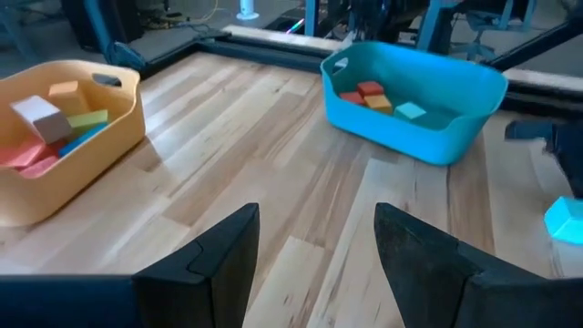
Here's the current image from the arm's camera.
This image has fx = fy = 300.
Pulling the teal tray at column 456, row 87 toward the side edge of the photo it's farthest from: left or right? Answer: left
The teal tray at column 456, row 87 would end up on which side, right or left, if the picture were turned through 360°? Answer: right
